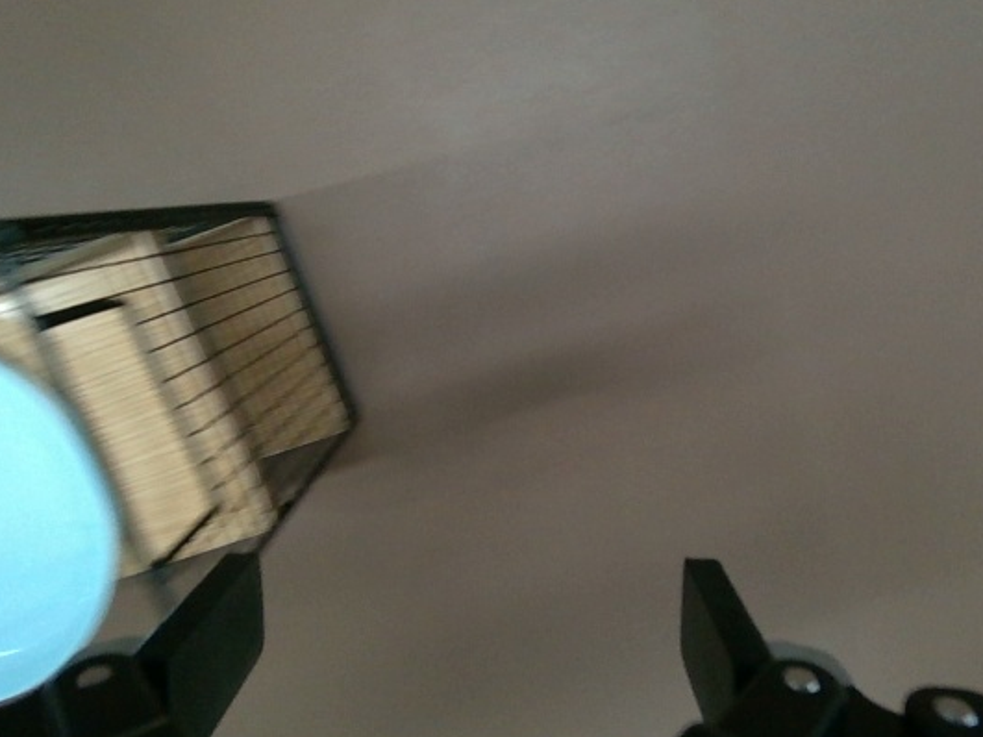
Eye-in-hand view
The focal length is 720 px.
**I need to line up with the plate @ [4, 519]. How far sideways?**
22.0 centimetres left.

**How far forward of the tool tip is the plate @ [4, 519], along the tool axis?**
14.9 centimetres.

